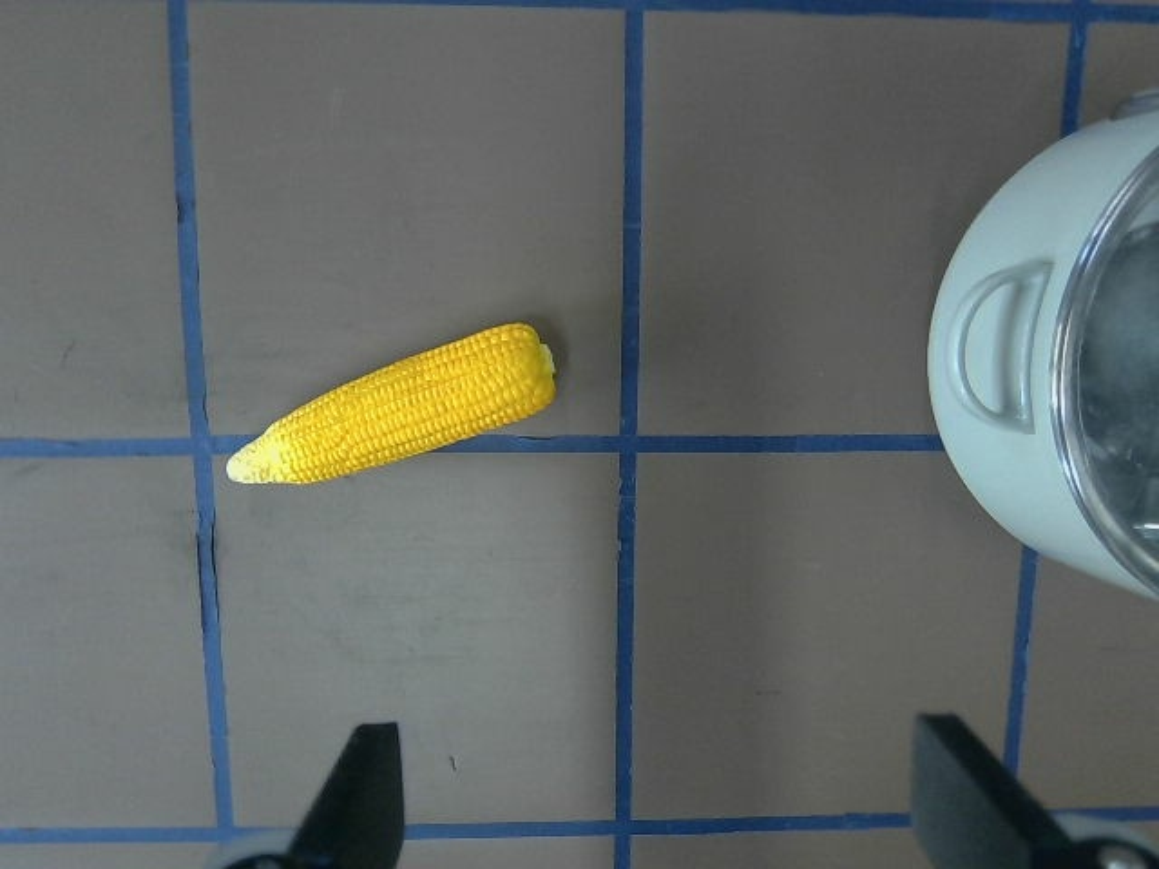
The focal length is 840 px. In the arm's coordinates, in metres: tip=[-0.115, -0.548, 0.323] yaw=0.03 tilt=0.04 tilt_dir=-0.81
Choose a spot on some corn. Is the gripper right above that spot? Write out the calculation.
Corn: at (484, 381)
Going straight down, the gripper lands at: (590, 461)
Gap right in the image: about -0.055 m
Gap up in the image: about 0.050 m
Image right, in the arm's axes = (cos(yaw), sin(yaw)) = (cos(0.03), sin(0.03)) = (1.000, 0.030)
Image up, in the arm's axes = (-sin(yaw), cos(yaw)) = (-0.030, 1.000)
Move = gap right * image right + gap up * image up = -0.055 * (1.000, 0.030) + 0.050 * (-0.030, 1.000) = (-0.057, 0.048) m
Target = tip + move = (-0.115, -0.548) + (-0.057, 0.048) = (-0.172, -0.500) m
Length of the move = sqrt((-0.057)^2 + 0.048^2) = 0.075 m
Lined up (within 0.02 m)? 0.075 >= 0.02, so no
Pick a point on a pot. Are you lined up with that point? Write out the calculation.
Pot: at (1044, 330)
Going straight down, the gripper lands at: (590, 461)
Gap right in the image: about 0.183 m
Gap up in the image: about 0.074 m
Image right, in the arm's axes = (cos(yaw), sin(yaw)) = (cos(0.03), sin(0.03)) = (1.000, 0.030)
Image up, in the arm's axes = (-sin(yaw), cos(yaw)) = (-0.030, 1.000)
Move = gap right * image right + gap up * image up = 0.183 * (1.000, 0.030) + 0.074 * (-0.030, 1.000) = (0.181, 0.079) m
Target = tip + move = (-0.115, -0.548) + (0.181, 0.079) = (0.066, -0.469) m
Length of the move = sqrt(0.181^2 + 0.079^2) = 0.197 m
Lined up (within 0.02 m)? 0.197 >= 0.02, so no
